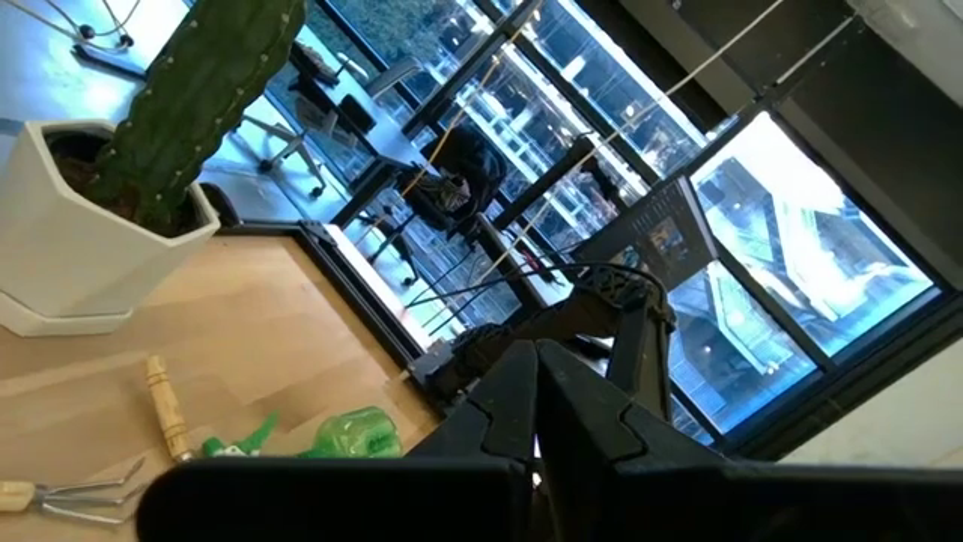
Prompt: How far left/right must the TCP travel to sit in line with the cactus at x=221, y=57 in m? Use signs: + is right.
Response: -0.203

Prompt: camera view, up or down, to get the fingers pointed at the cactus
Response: up

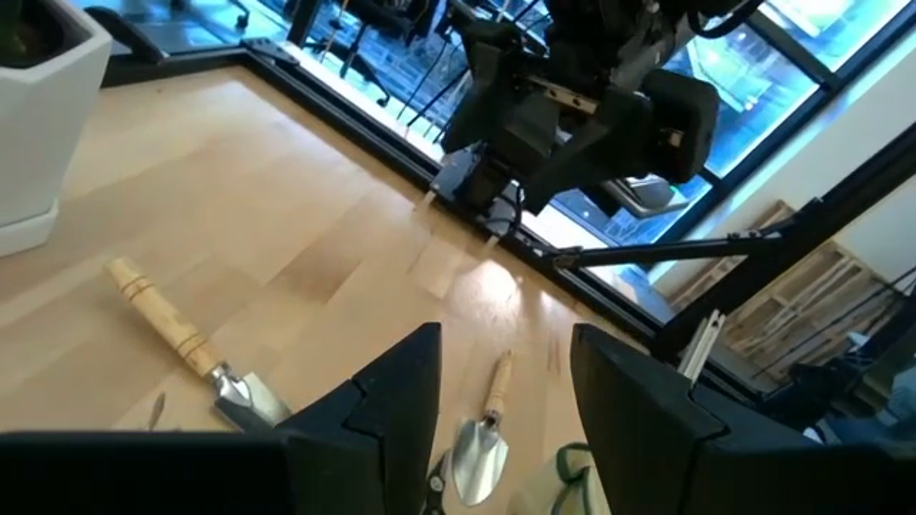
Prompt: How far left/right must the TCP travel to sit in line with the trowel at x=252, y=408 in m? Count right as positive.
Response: -0.144

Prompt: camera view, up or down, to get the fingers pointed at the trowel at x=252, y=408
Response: down

